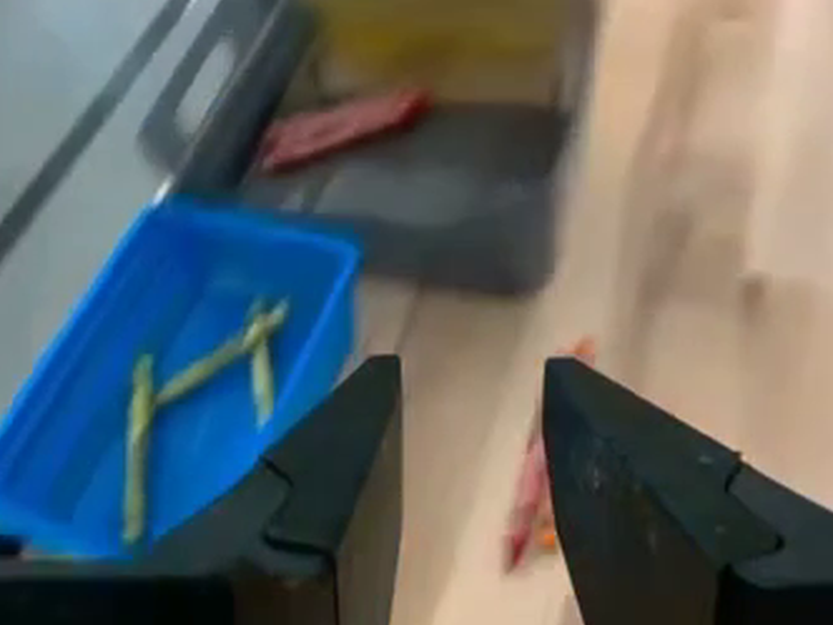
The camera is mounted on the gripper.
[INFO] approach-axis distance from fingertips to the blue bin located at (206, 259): 27.1 cm.
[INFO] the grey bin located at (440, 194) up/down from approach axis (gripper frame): Down: 6.1 cm.
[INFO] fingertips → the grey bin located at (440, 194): 31.6 cm.
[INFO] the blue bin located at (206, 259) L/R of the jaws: Left.
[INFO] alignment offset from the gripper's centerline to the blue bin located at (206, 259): Left: 10.5 cm, down: 8.3 cm.
